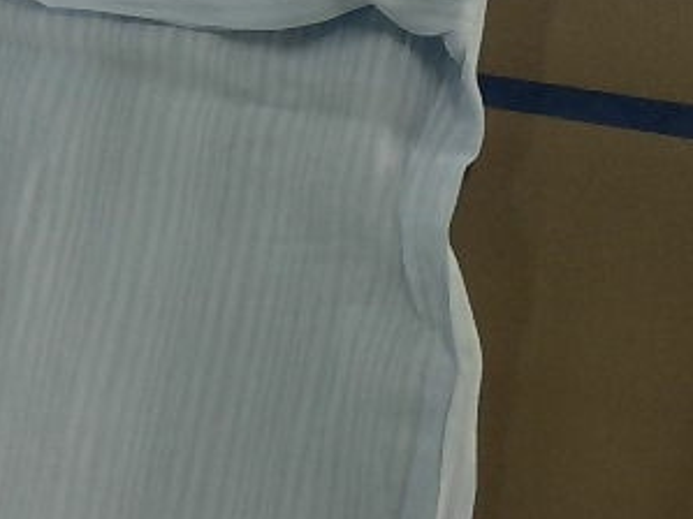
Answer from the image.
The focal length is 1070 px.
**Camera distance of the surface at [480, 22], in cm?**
Its depth is about 30cm.

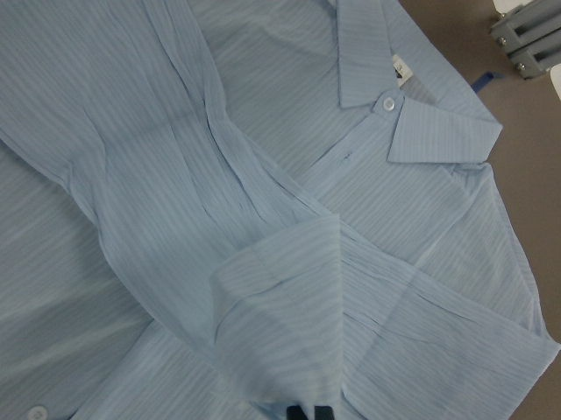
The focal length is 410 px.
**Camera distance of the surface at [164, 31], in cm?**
Its depth is about 32cm.

